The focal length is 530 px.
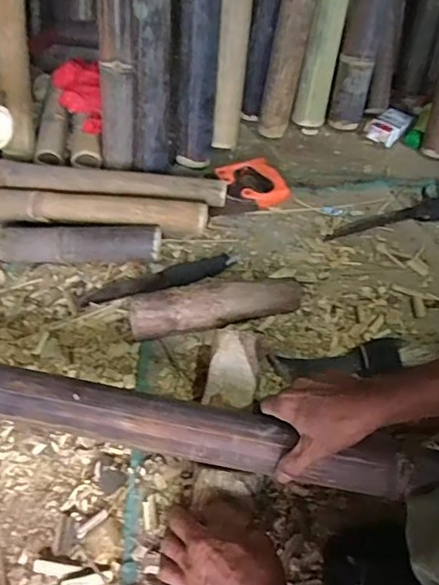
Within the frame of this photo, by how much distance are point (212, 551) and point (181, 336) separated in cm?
34.3

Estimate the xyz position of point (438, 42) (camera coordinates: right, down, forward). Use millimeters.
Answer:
(436, -497, 1067)

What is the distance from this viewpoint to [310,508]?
63.1cm

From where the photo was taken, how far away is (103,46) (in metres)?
0.894

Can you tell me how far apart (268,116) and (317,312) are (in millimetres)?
453

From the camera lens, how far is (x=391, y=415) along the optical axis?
1.599ft

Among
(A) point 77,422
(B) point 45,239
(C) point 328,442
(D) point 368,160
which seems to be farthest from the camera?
(D) point 368,160

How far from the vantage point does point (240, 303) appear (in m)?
0.757

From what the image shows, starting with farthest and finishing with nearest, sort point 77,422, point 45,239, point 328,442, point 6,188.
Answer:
1. point 6,188
2. point 45,239
3. point 77,422
4. point 328,442

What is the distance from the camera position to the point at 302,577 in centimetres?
57.3

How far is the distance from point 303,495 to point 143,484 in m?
0.196

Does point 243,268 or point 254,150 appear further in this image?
point 254,150

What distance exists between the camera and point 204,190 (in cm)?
90.2

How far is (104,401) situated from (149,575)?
202mm

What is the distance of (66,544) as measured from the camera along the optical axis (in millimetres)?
610

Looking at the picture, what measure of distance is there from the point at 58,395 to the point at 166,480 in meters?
0.173

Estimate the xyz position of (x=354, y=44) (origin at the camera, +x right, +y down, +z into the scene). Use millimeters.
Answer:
(248, -455, 985)

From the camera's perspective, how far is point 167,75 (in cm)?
90.8

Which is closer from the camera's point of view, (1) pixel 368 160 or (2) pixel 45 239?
(2) pixel 45 239

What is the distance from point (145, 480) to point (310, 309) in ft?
1.155

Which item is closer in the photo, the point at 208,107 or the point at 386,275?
the point at 386,275

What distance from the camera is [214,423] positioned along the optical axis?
584mm

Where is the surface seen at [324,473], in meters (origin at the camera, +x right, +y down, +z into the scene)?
(0.114, 0.199, 0.570)
